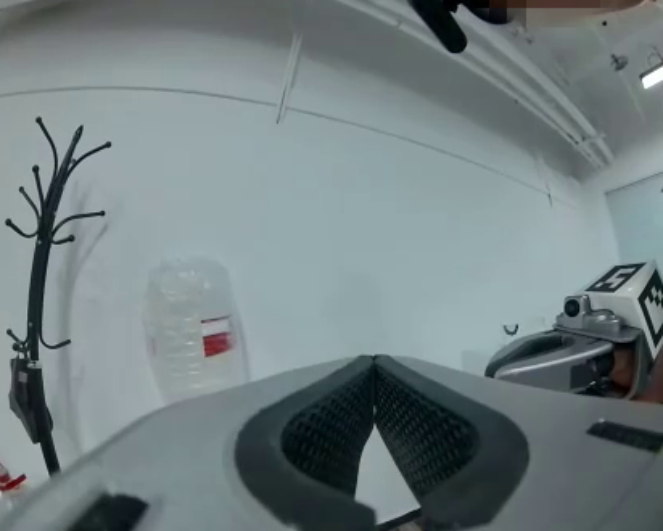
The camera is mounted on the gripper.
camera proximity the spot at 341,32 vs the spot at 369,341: the spot at 369,341
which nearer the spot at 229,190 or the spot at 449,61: the spot at 229,190
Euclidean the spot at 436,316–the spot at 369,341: 399 mm
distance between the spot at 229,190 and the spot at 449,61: 2143 mm
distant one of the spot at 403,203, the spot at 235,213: the spot at 403,203
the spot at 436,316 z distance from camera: 1172 mm
